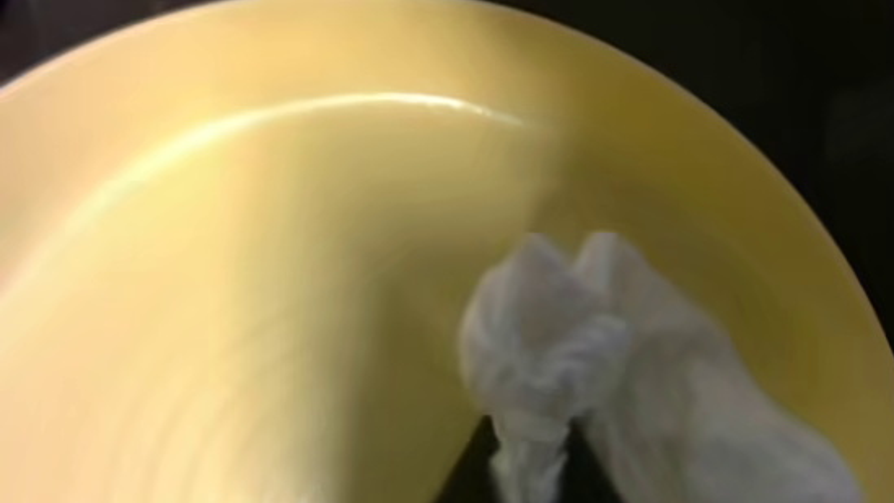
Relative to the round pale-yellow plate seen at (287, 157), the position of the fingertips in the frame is lower.
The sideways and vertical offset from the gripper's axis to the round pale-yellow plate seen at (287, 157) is 42mm to the left and 48mm up.
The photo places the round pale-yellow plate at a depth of 97mm.
